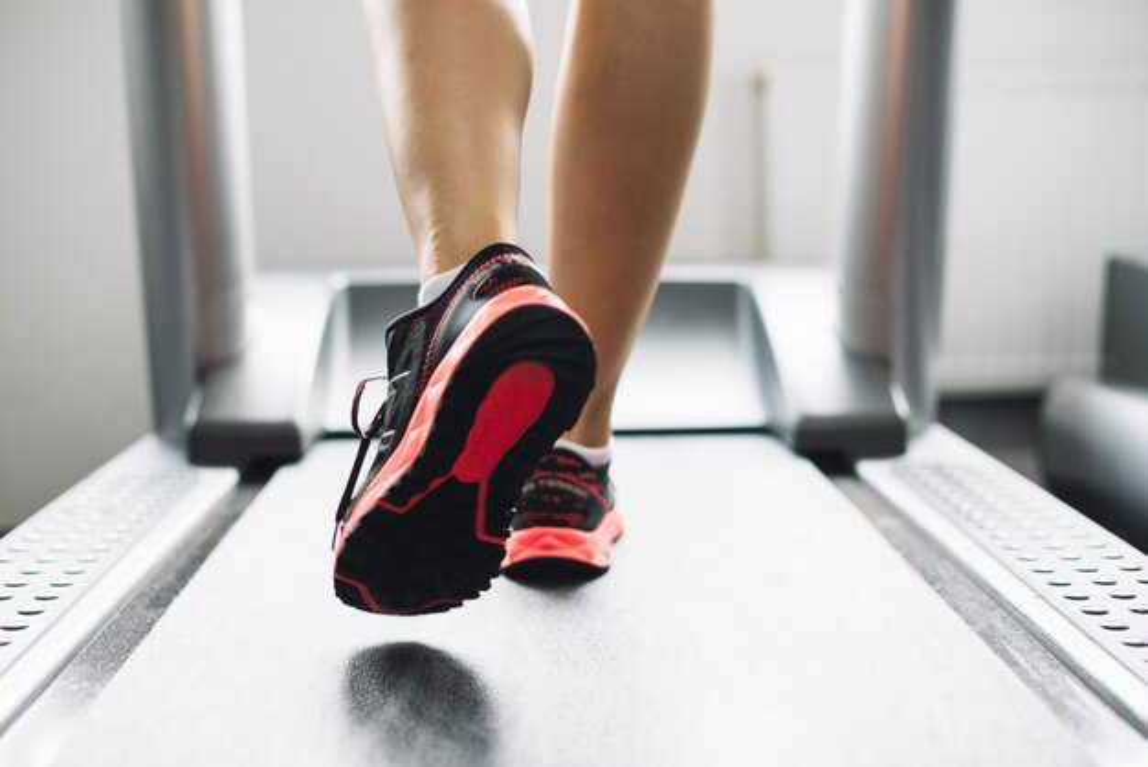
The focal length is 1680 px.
What distance separates the black and red running shoe near (459, 435) from the camera?
0.96 meters.
How far off is the surface at (562, 551) from whoever took this picture?
1.19 meters.
At what distance from the camera does the surface at (437, 32) appear?
1.06 meters.
Could you figure out which of the surface at (787, 615) and the surface at (409, 457) is farther away?
The surface at (787, 615).
How far apart are the surface at (437, 32) and the black and red running shoe near (459, 435) in real space, point to point?
0.27 meters.
